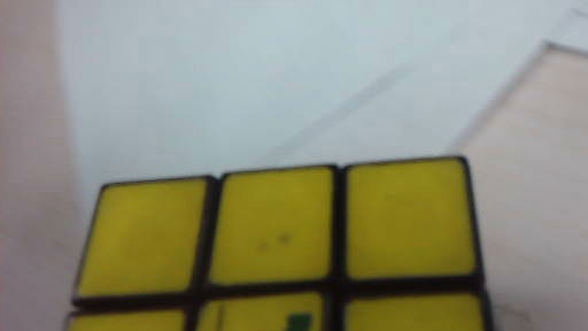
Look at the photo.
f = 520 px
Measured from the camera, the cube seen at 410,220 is 0.071 m away.
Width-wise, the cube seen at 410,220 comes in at 0.017 m.
